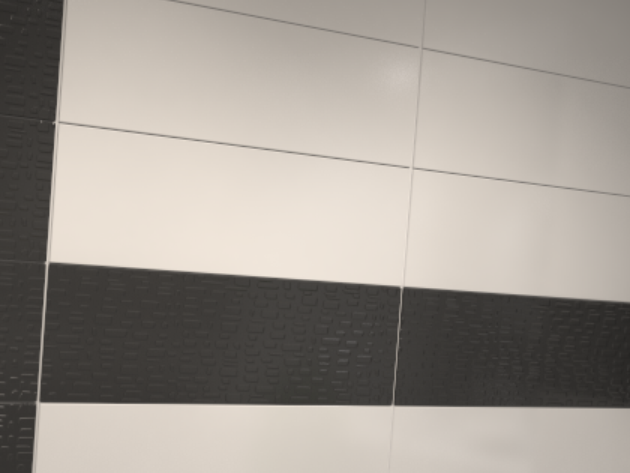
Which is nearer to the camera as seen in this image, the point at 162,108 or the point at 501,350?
the point at 162,108

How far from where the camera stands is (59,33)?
2643 millimetres

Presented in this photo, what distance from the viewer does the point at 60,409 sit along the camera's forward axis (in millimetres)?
2655

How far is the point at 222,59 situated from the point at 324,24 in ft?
0.91

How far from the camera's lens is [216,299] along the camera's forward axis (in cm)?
286

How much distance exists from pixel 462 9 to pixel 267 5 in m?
0.55

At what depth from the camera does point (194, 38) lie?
111 inches

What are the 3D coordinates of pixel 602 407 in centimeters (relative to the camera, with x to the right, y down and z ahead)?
(76, 45, 353)

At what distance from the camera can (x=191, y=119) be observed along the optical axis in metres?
2.81

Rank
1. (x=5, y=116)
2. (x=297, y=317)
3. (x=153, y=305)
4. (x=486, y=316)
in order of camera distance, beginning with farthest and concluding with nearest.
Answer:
1. (x=486, y=316)
2. (x=297, y=317)
3. (x=153, y=305)
4. (x=5, y=116)

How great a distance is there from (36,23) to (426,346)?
47.3 inches

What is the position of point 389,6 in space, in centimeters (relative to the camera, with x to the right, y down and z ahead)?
(17, -52, 310)

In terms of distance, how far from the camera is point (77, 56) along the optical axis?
8.74 ft

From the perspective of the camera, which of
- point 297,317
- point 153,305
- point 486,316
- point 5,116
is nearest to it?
point 5,116

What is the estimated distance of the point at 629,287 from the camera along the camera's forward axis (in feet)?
11.7

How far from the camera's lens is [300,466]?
118 inches

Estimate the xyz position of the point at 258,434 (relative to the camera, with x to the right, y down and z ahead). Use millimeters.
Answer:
(-125, 439, 2922)

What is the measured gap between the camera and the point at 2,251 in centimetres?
258

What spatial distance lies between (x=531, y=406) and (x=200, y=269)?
1.03m

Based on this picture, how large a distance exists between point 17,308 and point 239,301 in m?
0.51

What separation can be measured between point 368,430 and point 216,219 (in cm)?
64

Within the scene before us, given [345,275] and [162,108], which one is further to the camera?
[345,275]

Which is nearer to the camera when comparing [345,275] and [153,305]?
[153,305]
